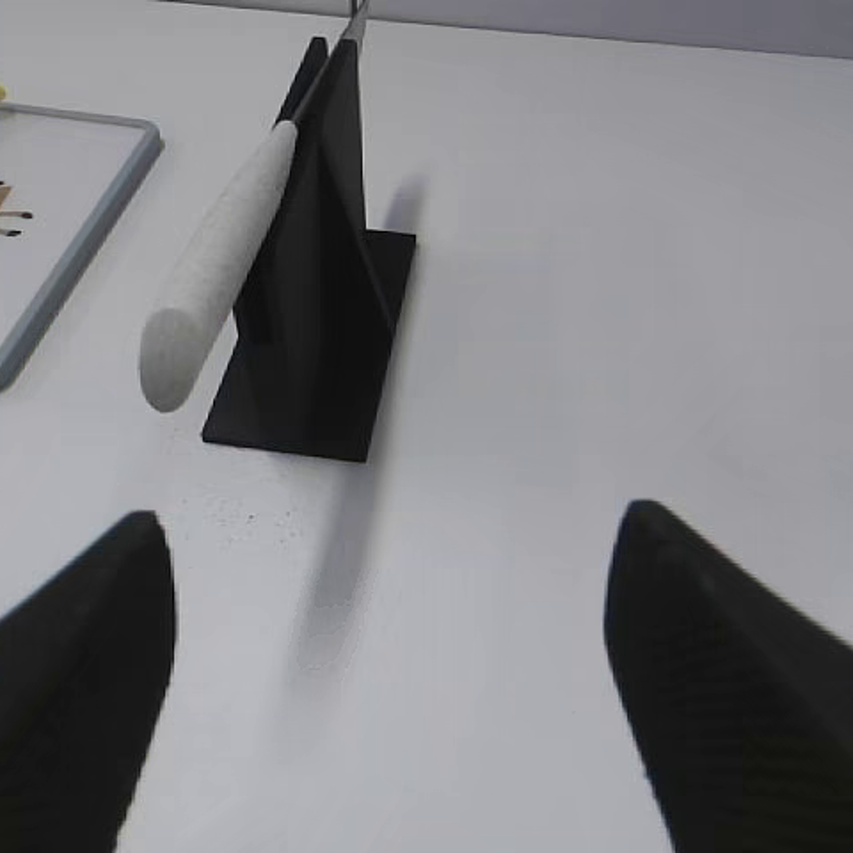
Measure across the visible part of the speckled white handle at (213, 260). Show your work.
Real size ≈ 2.1 cm
Opposite edges: (187, 247), (246, 277)
Size in the image = sqrt((246 - 187)^2 + (277 - 247)^2) = 66 px
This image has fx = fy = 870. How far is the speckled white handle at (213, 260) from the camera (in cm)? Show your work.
Distance = focal length * real size / size in the image = 870 * 2.1 / 66 = 27.7 cm
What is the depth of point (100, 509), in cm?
38.8
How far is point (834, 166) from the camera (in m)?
0.54
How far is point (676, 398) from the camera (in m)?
0.43
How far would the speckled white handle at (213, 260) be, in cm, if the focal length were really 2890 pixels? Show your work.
Distance = focal length * real size / size in the image = 2890 * 2.1 / 66 = 92.0 cm
